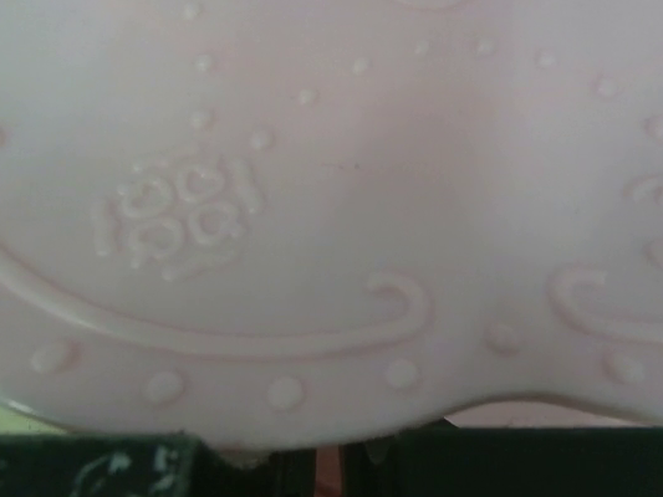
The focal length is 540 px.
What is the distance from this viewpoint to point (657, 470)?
0.032m

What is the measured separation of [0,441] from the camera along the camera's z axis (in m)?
0.034

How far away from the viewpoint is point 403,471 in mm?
38

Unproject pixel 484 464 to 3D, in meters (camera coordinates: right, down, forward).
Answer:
(0.009, 0.013, 0.033)

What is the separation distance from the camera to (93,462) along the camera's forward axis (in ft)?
0.107

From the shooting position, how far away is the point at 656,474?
0.032m

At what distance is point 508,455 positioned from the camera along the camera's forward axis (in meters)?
0.033

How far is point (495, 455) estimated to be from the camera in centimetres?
3.3

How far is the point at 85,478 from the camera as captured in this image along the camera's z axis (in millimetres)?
32

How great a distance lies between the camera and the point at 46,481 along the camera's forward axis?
0.032m
